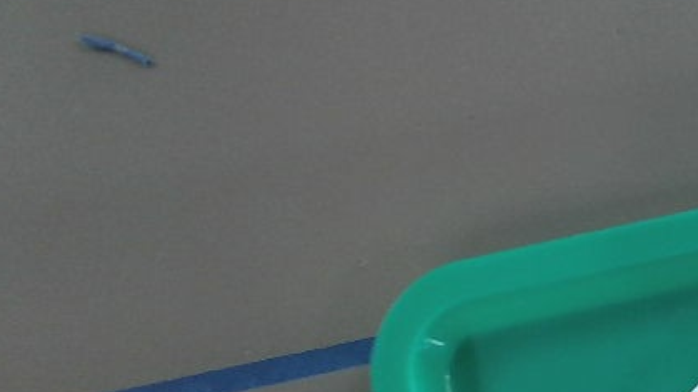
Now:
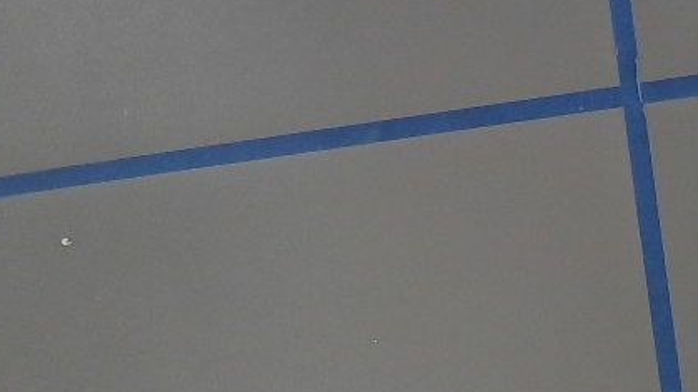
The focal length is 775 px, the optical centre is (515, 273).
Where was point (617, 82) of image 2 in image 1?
out of view
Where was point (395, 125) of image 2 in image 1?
out of view
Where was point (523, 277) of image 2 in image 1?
out of view
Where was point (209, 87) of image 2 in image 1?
out of view
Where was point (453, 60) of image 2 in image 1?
out of view
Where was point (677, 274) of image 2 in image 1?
out of view
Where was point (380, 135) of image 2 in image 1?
out of view
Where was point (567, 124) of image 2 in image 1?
out of view
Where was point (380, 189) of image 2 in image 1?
out of view
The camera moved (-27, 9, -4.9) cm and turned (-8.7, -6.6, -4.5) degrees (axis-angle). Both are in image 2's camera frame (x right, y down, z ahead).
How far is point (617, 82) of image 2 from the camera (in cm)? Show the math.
Match in image 1: out of view, so can't triangulate
Estimated depth ~ 37.1 cm
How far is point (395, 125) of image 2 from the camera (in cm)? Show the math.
Match in image 1: out of view, so can't triangulate
Estimated depth ~ 38.0 cm
